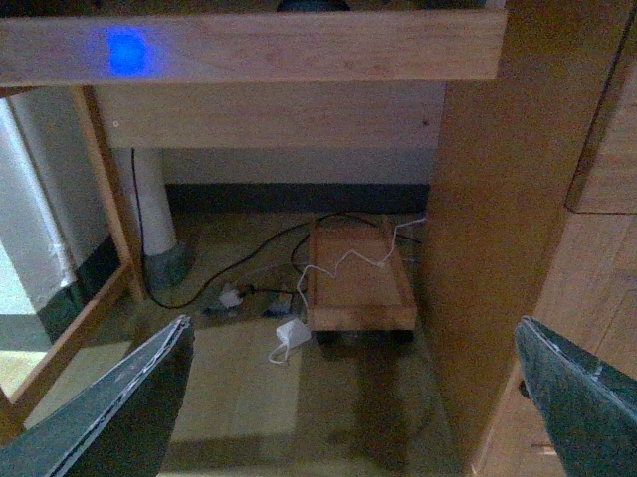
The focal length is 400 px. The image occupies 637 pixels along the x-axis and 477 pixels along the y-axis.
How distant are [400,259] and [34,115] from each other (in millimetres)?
900

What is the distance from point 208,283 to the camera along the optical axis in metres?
1.083

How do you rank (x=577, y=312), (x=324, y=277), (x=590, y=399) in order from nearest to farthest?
(x=590, y=399)
(x=577, y=312)
(x=324, y=277)

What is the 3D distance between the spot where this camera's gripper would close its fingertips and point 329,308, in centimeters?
81.6

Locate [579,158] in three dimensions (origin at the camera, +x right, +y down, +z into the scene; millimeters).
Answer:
(239, -78, 360)

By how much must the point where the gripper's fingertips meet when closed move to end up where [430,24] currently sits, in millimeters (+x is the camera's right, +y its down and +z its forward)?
(69, -174, 172)

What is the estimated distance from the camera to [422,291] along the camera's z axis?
0.927m

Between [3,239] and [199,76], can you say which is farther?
[3,239]

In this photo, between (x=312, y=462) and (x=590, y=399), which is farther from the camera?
(x=312, y=462)

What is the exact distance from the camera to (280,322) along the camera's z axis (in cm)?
94.3

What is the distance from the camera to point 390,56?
0.280m

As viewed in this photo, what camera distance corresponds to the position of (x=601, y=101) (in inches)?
13.09

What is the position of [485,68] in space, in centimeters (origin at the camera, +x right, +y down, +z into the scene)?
(11.9, -12.5, 28.1)

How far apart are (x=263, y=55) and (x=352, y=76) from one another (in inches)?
2.60

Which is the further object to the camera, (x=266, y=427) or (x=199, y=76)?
(x=266, y=427)

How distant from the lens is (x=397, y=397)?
79.5 centimetres

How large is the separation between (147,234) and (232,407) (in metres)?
0.502

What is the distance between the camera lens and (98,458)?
0.211 feet

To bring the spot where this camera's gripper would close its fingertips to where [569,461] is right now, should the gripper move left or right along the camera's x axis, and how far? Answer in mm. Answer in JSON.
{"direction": "right", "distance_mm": 45}

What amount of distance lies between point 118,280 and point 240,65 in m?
0.822

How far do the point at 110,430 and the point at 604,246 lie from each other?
455 millimetres

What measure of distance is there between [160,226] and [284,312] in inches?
15.44

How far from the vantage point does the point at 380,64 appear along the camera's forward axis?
28.3cm

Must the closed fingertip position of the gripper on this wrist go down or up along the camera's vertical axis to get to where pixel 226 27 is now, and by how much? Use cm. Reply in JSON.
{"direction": "up", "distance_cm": 17.5}

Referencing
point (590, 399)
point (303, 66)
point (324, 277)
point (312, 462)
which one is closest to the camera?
point (590, 399)

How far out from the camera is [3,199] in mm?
764

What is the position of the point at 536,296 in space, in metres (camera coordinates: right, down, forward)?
(0.236, 0.058, 0.425)
